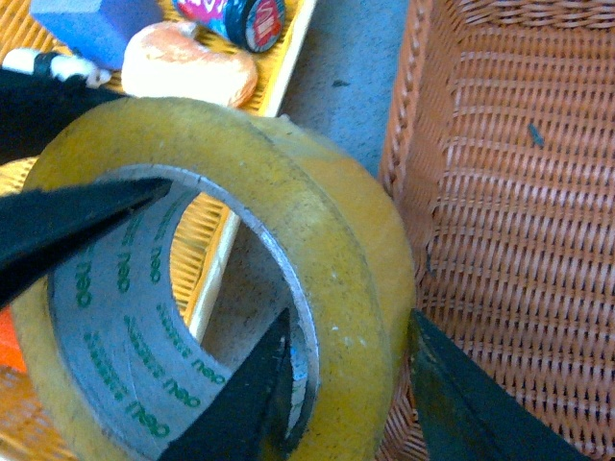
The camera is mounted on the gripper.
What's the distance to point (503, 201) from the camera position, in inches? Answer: Point (503, 201) sits about 9.2 in away.
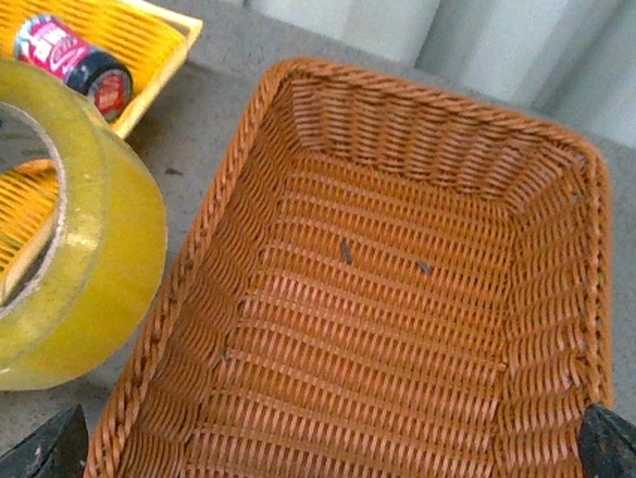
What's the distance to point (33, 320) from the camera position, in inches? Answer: Point (33, 320) sits about 6.5 in away.
